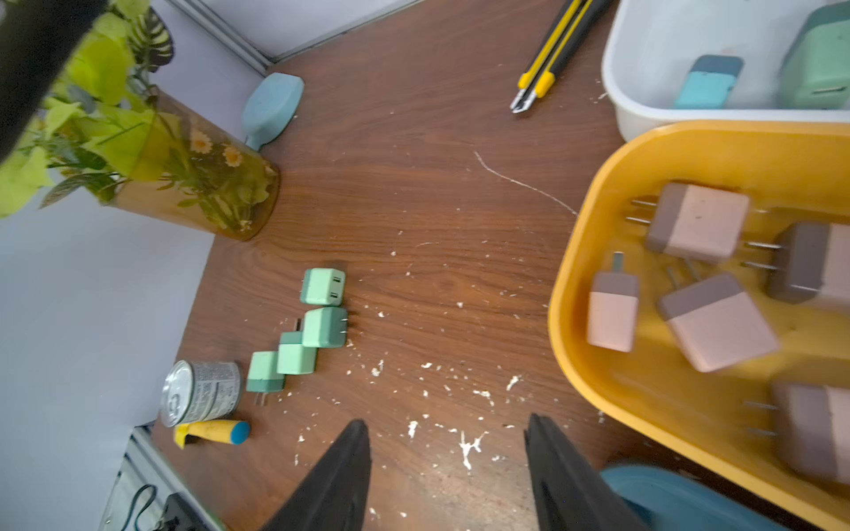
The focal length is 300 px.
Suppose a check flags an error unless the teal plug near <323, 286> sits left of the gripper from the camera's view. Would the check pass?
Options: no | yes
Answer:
yes
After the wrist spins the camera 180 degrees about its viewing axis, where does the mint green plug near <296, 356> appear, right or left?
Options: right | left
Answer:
right
